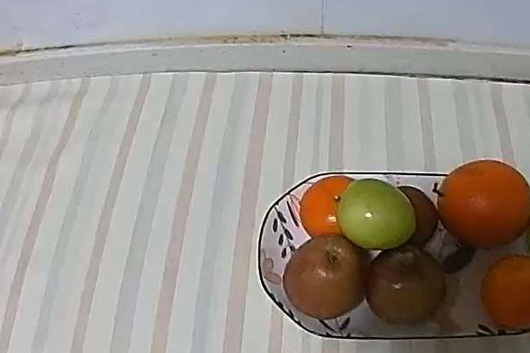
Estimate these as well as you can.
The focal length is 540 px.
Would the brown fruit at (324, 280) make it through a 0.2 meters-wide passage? yes
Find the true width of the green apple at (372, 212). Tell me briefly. Probably around 0.058 meters.
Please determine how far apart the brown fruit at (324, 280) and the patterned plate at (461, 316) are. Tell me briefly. Close to 0.127 meters.
